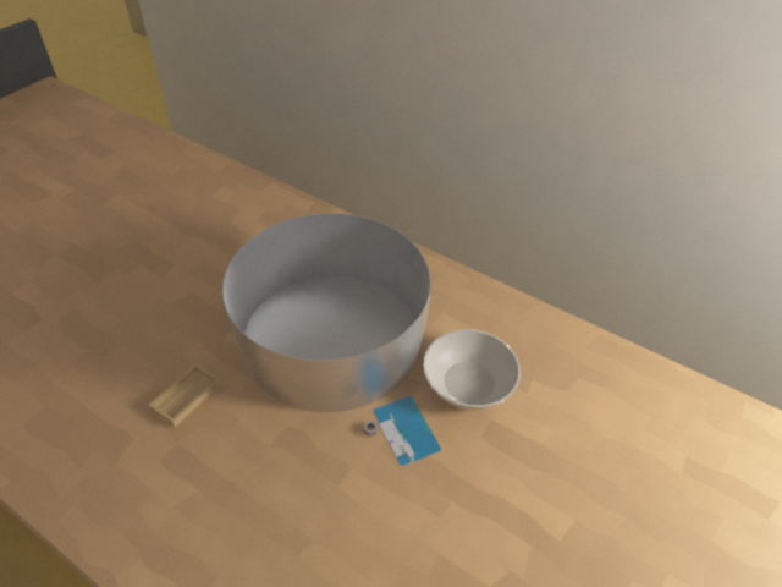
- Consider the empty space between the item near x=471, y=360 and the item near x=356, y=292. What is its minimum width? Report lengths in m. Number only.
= 0.011
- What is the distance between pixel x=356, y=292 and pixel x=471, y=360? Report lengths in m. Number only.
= 0.200
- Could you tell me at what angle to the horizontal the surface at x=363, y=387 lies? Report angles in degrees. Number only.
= 85
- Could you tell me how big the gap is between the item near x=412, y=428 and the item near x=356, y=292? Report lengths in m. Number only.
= 0.009
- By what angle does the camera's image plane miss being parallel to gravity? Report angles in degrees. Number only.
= 46
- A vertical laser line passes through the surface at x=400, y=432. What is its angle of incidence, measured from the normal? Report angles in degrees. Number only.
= 0
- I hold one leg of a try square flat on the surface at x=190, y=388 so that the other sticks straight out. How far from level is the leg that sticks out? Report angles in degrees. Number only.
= 89
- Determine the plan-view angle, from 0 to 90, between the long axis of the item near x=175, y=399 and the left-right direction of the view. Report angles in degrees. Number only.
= 56
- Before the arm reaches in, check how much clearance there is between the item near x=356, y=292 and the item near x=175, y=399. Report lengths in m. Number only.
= 0.037
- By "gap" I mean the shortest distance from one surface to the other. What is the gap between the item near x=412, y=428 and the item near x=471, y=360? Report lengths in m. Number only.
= 0.030
